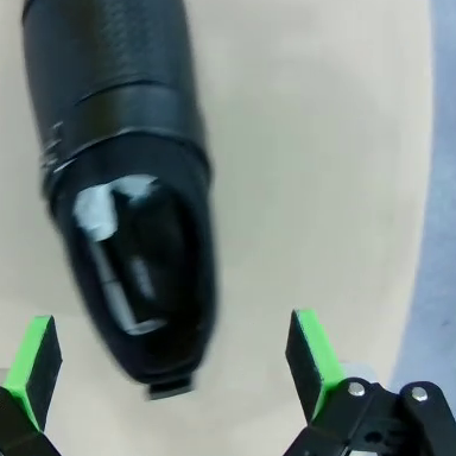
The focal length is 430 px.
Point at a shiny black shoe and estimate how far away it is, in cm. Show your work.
Location: (108, 45)
Opposite edges: (43, 160), (204, 138)
Size in pixels = sqrt((204 - 43)^2 + (160 - 138)^2) = 162 px
True size: about 6.7 cm
Distance = focal length * true size / size in pixels = 430 * 6.7 / 162 = 17.8 cm
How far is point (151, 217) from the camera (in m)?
0.17
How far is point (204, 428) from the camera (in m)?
0.32
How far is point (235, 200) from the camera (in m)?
0.27
